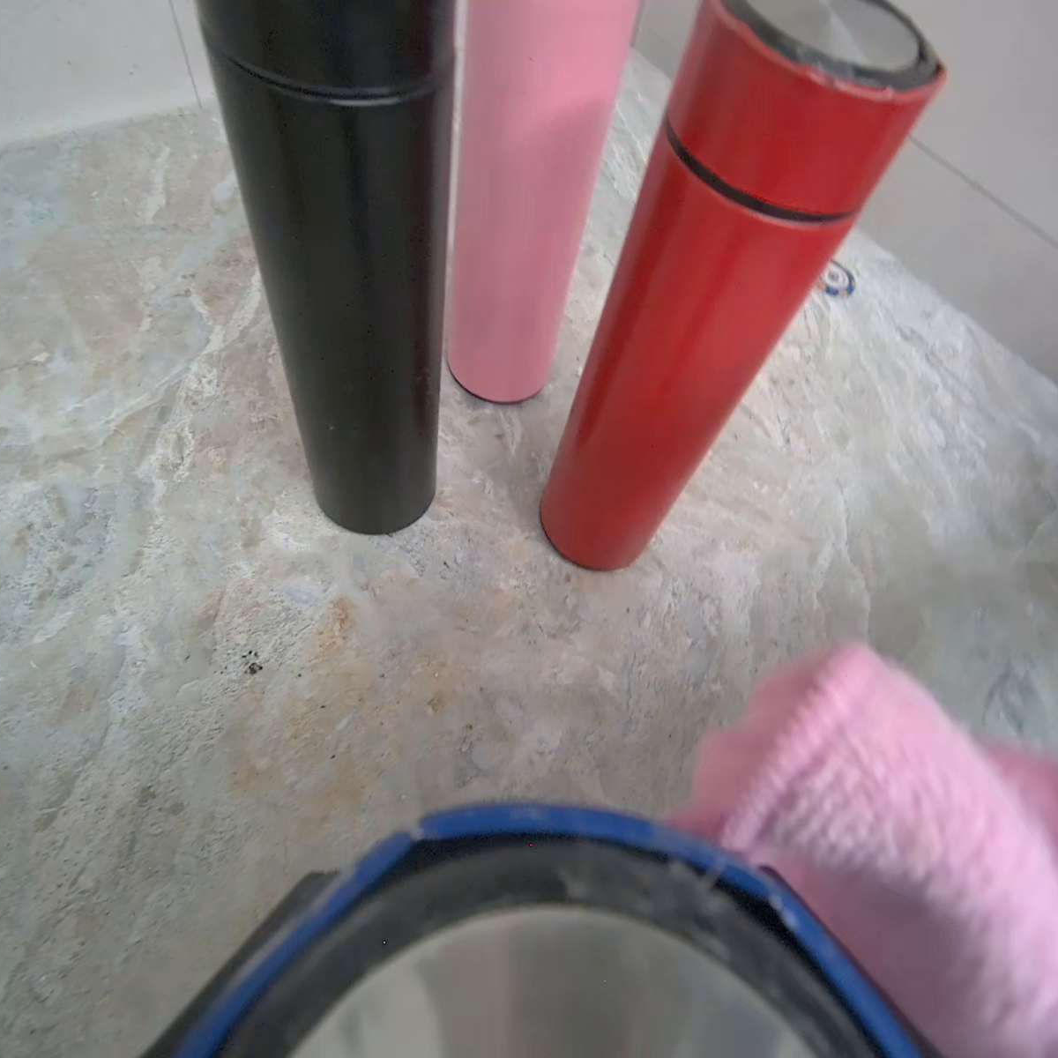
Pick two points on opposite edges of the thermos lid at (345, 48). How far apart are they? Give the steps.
Real size ≈ 5.6 cm
Edge pixels: (211, 48), (452, 48)
Size in pixels = 452 - 211 = 241 px
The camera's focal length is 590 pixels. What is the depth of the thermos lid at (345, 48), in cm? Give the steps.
Depth = focal length * real size / size in pixels = 590 * 5.6 / 241 = 13.7 cm
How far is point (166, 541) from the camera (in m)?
0.284
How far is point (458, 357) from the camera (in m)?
0.347
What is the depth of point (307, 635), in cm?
27.5
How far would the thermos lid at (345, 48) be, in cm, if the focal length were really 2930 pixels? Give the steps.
Depth = focal length * real size / size in pixels = 2930 * 5.6 / 241 = 68.1 cm
